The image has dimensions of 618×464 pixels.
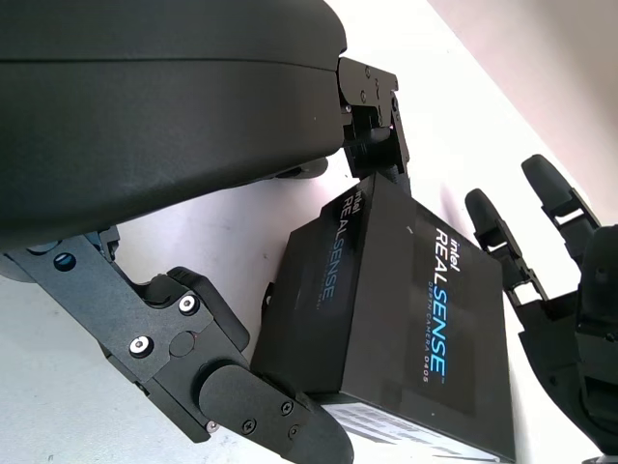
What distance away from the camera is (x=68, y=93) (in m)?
0.046

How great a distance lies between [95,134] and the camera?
0.048 m

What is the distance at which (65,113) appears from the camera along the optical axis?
0.150ft

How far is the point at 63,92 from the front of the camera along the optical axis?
0.149ft

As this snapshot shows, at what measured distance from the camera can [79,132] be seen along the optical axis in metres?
0.046

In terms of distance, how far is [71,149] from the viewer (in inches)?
1.81
